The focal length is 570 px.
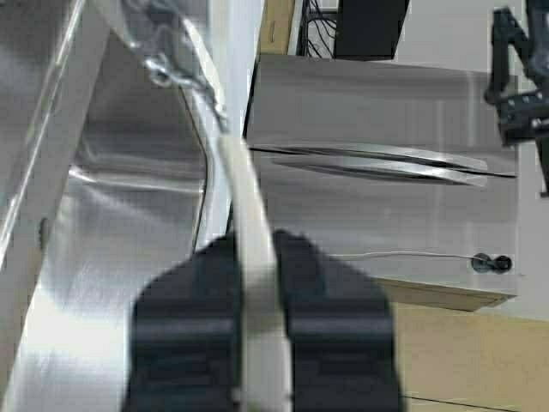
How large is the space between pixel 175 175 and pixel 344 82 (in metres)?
0.862

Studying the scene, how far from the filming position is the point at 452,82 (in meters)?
1.277

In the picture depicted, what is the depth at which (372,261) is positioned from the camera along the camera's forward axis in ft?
3.925

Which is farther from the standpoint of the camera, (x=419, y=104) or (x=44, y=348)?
(x=419, y=104)

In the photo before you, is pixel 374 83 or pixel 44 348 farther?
pixel 374 83

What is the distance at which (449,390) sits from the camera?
4.045 ft

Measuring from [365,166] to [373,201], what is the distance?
0.262 feet

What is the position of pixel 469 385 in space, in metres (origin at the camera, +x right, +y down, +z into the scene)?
(0.422, 0.353, 1.234)

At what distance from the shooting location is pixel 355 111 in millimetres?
1283

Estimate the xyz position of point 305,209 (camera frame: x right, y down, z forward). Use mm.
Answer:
(67, -31, 1243)

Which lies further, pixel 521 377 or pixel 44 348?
pixel 521 377

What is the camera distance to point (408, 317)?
4.234 feet

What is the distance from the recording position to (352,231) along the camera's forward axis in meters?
1.218

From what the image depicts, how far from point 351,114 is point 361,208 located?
0.219m

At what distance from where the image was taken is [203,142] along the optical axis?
1.619 feet

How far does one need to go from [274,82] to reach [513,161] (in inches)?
21.87

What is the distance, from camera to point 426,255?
1.186 meters

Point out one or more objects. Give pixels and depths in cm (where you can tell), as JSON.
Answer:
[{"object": "pan", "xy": [184, 59]}, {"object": "handle", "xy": [258, 293], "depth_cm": 12.1}]
